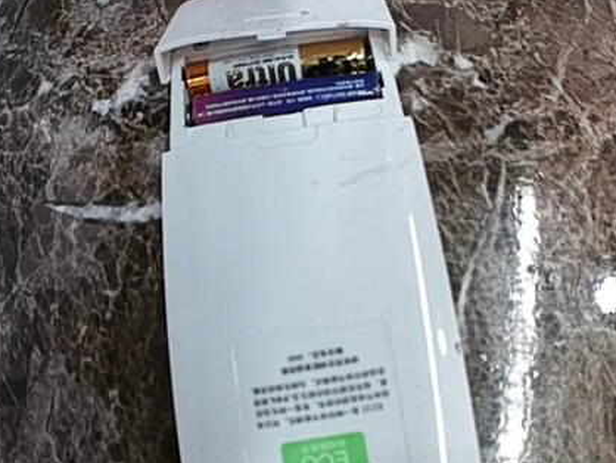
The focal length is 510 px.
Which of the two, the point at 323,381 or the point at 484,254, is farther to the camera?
the point at 484,254

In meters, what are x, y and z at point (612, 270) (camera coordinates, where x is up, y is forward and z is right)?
(-0.008, 0.105, 0.073)

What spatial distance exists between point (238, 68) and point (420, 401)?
3.20 inches

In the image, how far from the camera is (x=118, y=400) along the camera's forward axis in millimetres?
105

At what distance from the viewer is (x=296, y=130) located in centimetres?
10.4

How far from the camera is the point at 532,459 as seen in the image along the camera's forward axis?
93 millimetres

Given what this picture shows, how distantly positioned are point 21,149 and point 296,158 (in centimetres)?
8.6

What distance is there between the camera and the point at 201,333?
0.299ft

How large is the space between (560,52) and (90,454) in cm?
16.2

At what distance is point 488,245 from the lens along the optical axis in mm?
110

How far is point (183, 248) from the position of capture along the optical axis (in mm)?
97

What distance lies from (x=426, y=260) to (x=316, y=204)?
0.078 feet

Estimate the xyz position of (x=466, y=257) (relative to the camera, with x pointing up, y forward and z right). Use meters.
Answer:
(-0.006, 0.109, 0.035)

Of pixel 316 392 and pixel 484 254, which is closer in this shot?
pixel 316 392

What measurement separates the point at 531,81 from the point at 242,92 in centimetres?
7.6

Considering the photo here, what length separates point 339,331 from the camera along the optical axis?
0.089m

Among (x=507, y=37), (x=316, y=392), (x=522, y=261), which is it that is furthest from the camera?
(x=507, y=37)

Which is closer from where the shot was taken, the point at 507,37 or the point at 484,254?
the point at 484,254

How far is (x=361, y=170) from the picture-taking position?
0.326 feet

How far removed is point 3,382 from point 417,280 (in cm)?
10.3

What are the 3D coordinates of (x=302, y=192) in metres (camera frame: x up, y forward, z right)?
(0.008, 0.099, -0.001)

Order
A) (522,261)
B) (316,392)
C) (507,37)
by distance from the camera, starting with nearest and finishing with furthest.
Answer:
(316,392) < (522,261) < (507,37)

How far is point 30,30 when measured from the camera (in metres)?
0.147
